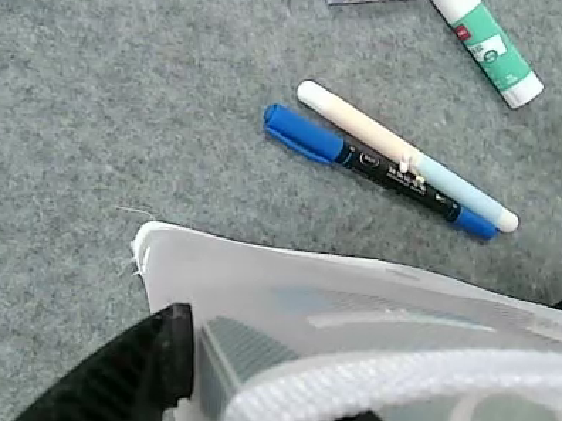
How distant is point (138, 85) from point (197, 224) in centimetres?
6.4

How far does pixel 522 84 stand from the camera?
0.342 m

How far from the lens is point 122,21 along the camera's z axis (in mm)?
271

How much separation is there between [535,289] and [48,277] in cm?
24.4

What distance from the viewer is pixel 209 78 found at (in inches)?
11.17

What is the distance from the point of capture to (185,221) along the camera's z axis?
27.3 cm

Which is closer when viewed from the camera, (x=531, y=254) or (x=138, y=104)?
(x=138, y=104)

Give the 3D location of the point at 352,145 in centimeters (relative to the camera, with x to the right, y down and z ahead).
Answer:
(3.3, -3.0, 30.4)

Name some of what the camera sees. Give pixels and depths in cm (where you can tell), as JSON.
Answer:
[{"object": "blue marker", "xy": [361, 158], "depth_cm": 30.5}, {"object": "translucent white pouch", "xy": [395, 343]}]

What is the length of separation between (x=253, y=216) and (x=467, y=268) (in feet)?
0.382

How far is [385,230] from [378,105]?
0.061 metres

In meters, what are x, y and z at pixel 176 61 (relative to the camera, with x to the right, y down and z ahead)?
(-0.045, -0.065, 0.279)

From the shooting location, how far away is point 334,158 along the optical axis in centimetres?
30.0

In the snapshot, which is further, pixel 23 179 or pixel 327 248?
pixel 327 248

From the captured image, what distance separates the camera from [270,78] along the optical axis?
29.5cm

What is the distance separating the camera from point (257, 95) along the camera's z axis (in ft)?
0.958

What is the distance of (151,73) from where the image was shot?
0.274 metres
